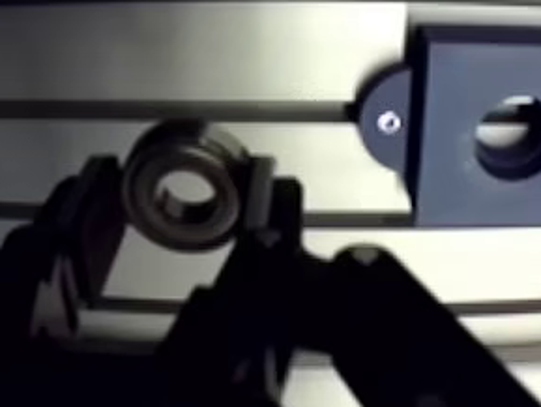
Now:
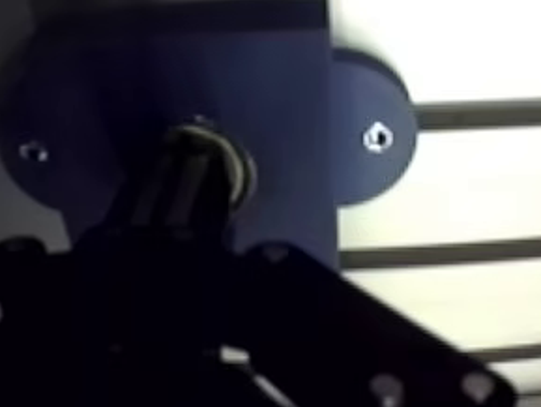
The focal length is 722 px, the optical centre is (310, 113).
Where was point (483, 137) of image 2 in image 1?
out of view
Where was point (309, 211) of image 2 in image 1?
out of view
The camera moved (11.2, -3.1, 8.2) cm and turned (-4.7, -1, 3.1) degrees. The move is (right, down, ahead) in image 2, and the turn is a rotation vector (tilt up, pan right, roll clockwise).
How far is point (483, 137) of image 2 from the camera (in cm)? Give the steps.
In image 1: out of view, so can't triangulate
Estimated depth ≈ 20.3 cm
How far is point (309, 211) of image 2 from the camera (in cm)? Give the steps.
In image 1: out of view, so can't triangulate
Estimated depth ≈ 18.2 cm
